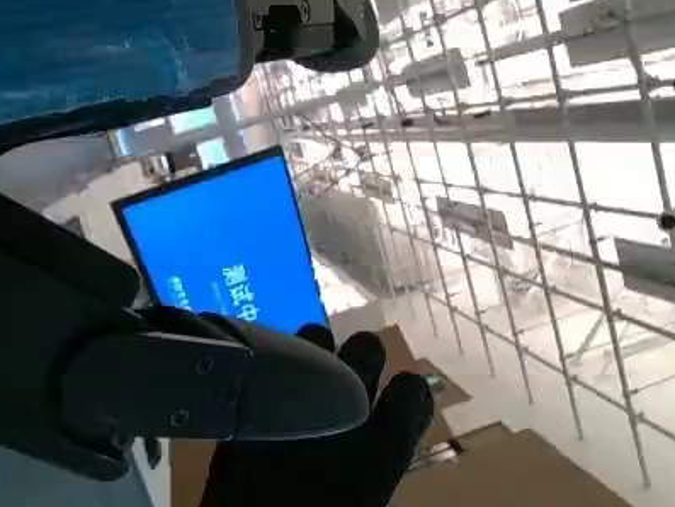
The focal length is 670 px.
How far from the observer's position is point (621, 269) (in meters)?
4.11

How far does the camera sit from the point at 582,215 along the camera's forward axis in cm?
423.5

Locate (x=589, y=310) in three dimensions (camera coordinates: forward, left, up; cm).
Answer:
(455.3, -160.8, -36.0)

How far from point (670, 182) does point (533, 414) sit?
1.95 metres

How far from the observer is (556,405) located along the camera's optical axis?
4.84 meters

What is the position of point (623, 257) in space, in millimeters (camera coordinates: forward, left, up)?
(4062, -1629, -17)

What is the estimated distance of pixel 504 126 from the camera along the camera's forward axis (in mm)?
4418

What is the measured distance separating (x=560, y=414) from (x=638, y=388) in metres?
0.67

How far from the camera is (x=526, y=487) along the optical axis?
154.74 inches

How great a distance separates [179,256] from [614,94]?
297.2cm

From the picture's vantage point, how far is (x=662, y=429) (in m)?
3.97

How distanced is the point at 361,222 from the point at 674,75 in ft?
12.17

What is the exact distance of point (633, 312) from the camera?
4209 mm

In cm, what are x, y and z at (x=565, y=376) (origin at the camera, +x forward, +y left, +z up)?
(476.4, -151.9, -82.4)

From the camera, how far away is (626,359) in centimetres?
433.4

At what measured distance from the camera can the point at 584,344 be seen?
4.58 metres
